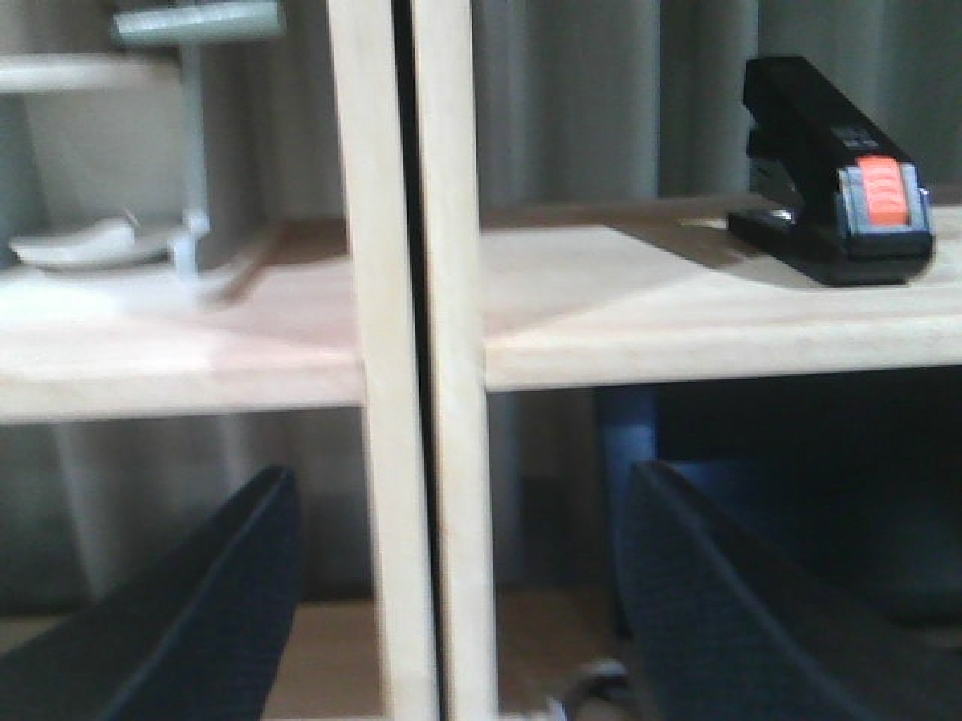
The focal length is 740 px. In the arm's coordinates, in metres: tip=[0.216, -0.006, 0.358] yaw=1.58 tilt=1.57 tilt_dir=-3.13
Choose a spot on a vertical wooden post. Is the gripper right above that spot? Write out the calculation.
Vertical wooden post: pixel (408, 361)
Going straight down, the gripper lands at: (470, 666)
Offset right in the image ≈ -0.018 m
Offset up in the image ≈ 0.130 m
Image right, in the arm's axes = (cos(yaw), sin(yaw)) = (cos(1.58), sin(1.58)) = (-0.009, 1.000)
Image up, in the arm's axes = (-sin(yaw), cos(yaw)) = (-1.000, -0.009)
Move = offset right · image right + offset up · image up = -0.018 · (-0.009, 1.000) + 0.130 · (-1.000, -0.009) = (-0.130, -0.019) m
Goal = tip + move = (0.216, -0.006) + (-0.130, -0.019) = (0.086, -0.025) m
Distance to move = √((-0.130)² + (-0.019)²) = 0.131 m
Lined up (within 0.02 m)? 0.131 ≥ 0.02, so no
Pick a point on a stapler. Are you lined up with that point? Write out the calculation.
Stapler: pixel (834, 173)
Going straight down, the gripper lands at: (470, 666)
Offset right in the image ≈ 0.162 m
Offset up in the image ≈ 0.212 m
Image right, in the arm's axes = (cos(yaw), sin(yaw)) = (cos(1.58), sin(1.58)) = (-0.009, 1.000)
Image up, in the arm's axes = (-sin(yaw), cos(yaw)) = (-1.000, -0.009)
Move = offset right · image right + offset up · image up = 0.162 · (-0.009, 1.000) + 0.212 · (-1.000, -0.009) = (-0.213, 0.160) m
Goal = tip + move = (0.216, -0.006) + (-0.213, 0.160) = (0.003, 0.154) m
Distance to move = √((-0.213)² + 0.160²) = 0.266 m
Lined up (within 0.02 m)? 0.266 ≥ 0.02, so no
